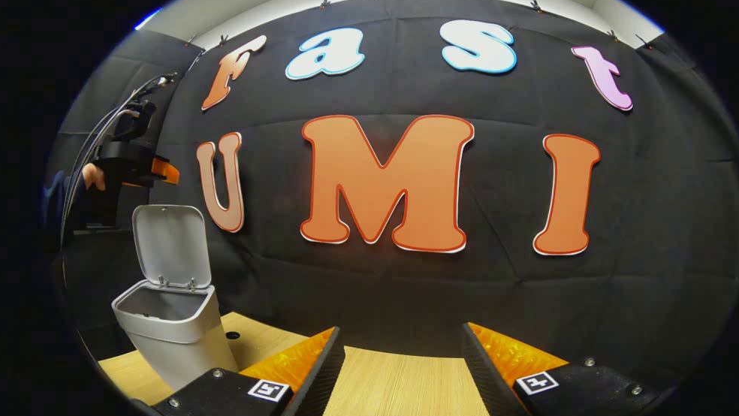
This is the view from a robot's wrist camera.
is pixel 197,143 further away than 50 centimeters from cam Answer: Yes
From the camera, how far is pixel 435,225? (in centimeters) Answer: 45.1 centimeters
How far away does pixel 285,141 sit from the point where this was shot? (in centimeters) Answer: 53.4 centimeters
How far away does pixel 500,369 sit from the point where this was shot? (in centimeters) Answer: 7.1 centimeters
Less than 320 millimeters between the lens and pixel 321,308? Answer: No
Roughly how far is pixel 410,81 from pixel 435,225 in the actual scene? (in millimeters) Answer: 360 millimeters
